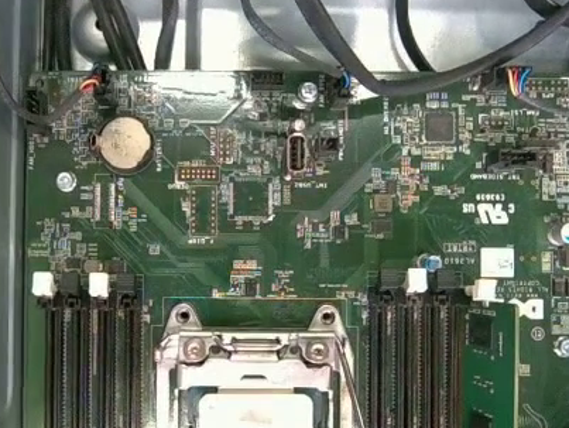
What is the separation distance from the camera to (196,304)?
21.3 cm

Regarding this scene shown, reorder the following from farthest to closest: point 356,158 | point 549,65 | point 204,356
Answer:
point 549,65
point 356,158
point 204,356

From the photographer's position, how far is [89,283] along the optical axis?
193 millimetres

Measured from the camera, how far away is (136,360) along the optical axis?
206mm

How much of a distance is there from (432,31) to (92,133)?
0.146 m

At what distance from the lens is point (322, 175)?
22.4 centimetres

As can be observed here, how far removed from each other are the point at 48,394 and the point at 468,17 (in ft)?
0.751

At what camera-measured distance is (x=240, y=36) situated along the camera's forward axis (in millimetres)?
240

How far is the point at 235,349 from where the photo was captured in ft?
0.680

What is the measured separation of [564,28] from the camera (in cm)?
25.2

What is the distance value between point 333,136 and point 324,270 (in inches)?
2.02

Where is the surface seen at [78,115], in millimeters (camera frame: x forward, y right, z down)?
(217, -81, -39)

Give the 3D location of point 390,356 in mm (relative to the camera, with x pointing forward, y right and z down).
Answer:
(217, 40, 55)

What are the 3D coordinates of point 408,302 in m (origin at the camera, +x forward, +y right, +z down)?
(0.217, 0.047, 0.034)

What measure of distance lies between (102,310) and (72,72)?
0.095 meters

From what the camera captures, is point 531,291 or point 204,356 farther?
point 531,291

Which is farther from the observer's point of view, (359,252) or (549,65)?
(549,65)

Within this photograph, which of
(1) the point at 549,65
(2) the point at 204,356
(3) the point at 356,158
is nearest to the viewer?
(2) the point at 204,356

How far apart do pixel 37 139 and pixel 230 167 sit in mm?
77

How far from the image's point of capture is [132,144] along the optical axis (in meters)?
0.211

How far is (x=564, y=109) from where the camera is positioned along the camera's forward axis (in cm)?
23.1

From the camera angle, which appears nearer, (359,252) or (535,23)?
(359,252)

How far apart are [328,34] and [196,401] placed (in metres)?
0.137
